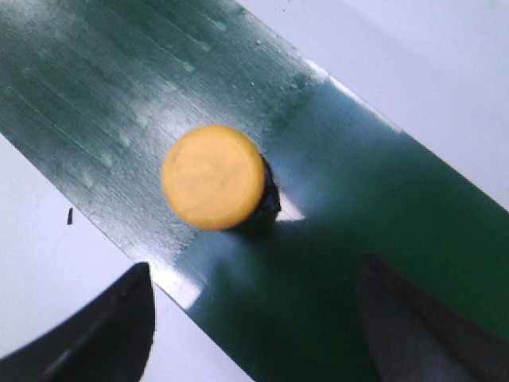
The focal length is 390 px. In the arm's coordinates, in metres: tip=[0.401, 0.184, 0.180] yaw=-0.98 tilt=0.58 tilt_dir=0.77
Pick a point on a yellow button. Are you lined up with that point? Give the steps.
Yellow button: at (212, 167)
Spot straight below the gripper: (277, 278)
Offset right in the image ≈ -0.016 m
Offset up in the image ≈ 0.041 m
Image right, in the arm's axes = (cos(yaw), sin(yaw)) = (cos(-0.98), sin(-0.98)) = (0.557, -0.830)
Image up, in the arm's axes = (-sin(yaw), cos(yaw)) = (0.830, 0.557)
Move = offset right * image right + offset up * image up = -0.016 * (0.557, -0.830) + 0.041 * (0.830, 0.557) = (0.025, 0.036) m
Target = tip + move = (0.401, 0.184) + (0.025, 0.036) = (0.426, 0.220) m
Distance to move = sqrt(0.025^2 + 0.036^2) = 0.044 m
Lined up (within 0.02 m)? 0.044 >= 0.02, so no
